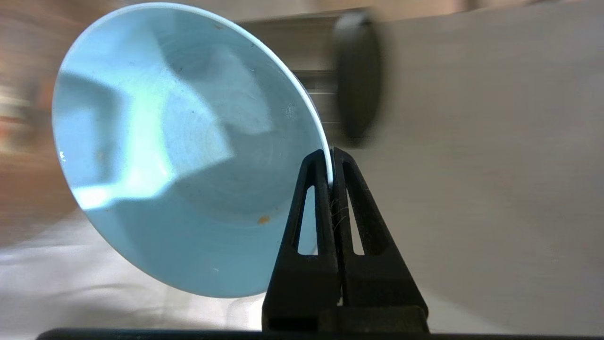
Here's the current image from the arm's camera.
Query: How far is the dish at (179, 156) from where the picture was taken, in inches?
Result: 6.8
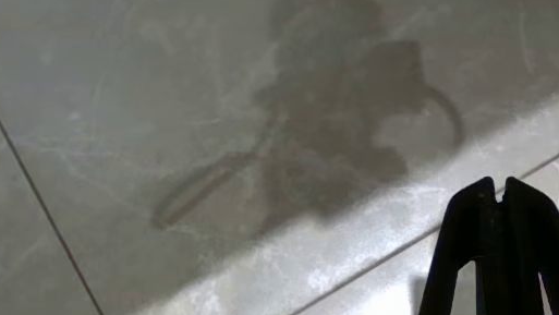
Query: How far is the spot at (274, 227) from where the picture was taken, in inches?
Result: 27.3
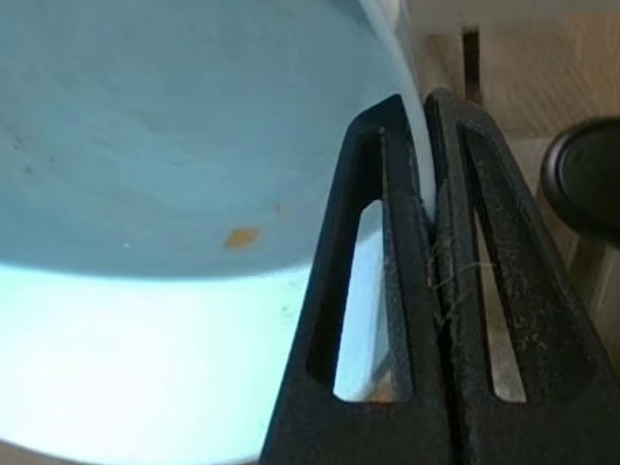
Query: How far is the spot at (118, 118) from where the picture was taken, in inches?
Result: 7.0
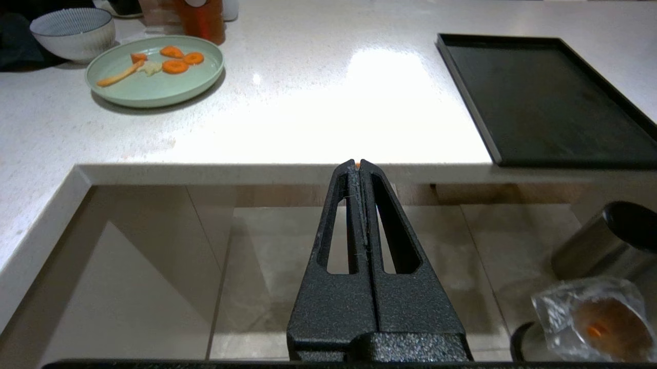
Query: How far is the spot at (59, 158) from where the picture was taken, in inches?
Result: 15.9
